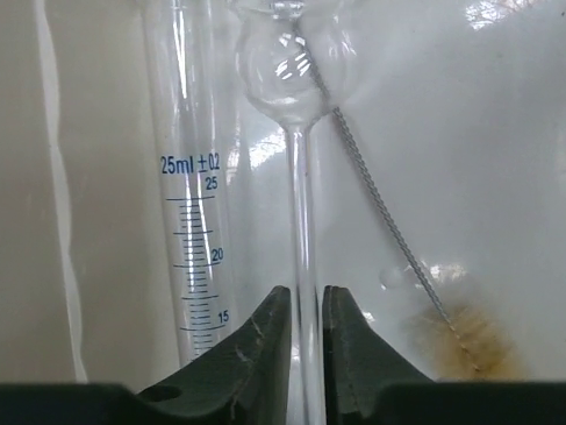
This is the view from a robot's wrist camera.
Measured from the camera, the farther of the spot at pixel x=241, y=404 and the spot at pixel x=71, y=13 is the spot at pixel x=71, y=13.
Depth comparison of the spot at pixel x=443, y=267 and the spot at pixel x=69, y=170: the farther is the spot at pixel x=443, y=267.
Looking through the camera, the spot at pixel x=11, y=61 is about 12cm away.
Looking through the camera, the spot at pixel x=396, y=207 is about 16cm away.
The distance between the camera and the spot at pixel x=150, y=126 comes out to 16cm.
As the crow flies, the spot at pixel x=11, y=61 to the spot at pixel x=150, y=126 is 5cm.
